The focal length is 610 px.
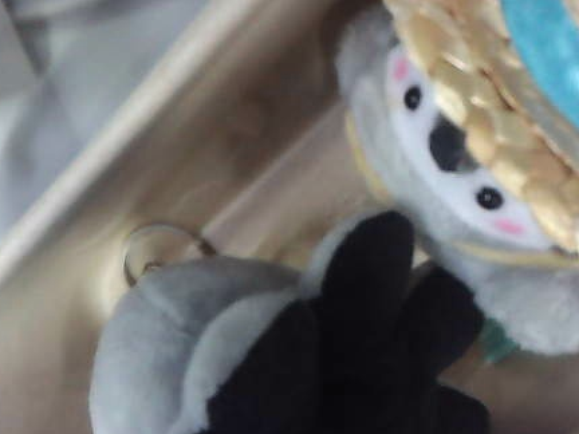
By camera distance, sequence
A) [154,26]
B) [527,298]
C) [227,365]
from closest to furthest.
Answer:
[227,365]
[527,298]
[154,26]

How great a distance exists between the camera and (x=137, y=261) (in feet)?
0.500

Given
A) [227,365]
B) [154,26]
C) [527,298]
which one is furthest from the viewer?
[154,26]

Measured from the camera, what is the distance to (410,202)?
0.353ft

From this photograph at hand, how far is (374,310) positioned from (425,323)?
0.061ft

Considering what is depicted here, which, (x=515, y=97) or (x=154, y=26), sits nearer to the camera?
(x=515, y=97)

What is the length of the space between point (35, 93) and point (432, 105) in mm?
96

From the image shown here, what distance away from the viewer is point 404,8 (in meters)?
0.087

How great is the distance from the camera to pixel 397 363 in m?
0.100

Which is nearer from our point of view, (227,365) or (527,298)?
(227,365)

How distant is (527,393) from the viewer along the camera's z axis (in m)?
0.138

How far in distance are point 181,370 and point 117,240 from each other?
67 millimetres

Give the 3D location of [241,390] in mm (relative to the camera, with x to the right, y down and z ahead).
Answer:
(-6, 23, 79)

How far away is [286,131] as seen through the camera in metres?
0.144

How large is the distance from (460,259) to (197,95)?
52 millimetres

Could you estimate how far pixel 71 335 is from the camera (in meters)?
0.151

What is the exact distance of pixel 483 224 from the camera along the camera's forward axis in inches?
3.84

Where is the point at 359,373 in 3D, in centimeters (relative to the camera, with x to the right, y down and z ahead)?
(1.1, 2.4, 9.5)

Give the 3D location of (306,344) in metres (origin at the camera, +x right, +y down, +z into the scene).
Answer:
(0.002, 0.018, 0.086)

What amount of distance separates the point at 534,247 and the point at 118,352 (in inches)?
2.73

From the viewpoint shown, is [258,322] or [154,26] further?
[154,26]

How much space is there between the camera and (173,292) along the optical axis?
10.2cm

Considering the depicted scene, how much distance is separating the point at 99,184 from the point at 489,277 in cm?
6.7
